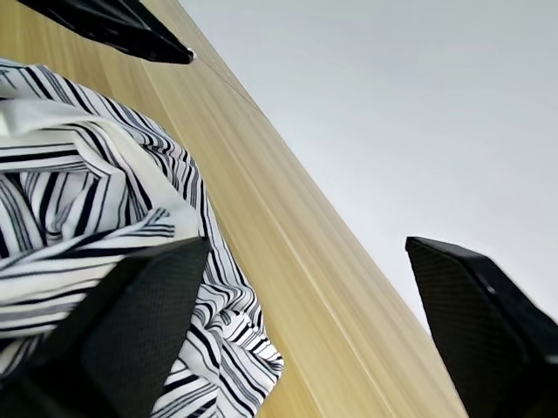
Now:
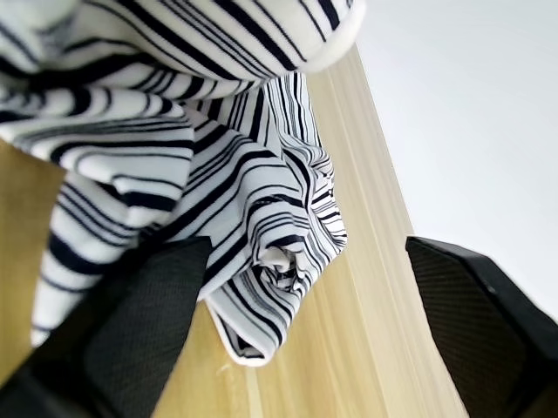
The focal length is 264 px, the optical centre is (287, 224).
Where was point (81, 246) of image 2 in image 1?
out of view
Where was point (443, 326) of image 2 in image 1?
on the gripper
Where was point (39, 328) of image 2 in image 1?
out of view
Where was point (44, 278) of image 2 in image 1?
out of view
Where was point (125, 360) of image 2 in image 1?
on the gripper
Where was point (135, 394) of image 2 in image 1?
on the gripper
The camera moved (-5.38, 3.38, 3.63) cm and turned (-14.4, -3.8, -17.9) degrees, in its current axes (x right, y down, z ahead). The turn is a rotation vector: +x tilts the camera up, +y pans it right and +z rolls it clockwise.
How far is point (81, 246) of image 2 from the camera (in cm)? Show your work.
In image 1: out of view, so can't triangulate
Estimated depth ≈ 7.1 cm
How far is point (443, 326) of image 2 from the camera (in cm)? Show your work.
In image 1: it moves with the camera, so can't triangulate
Estimated depth ≈ 7.4 cm
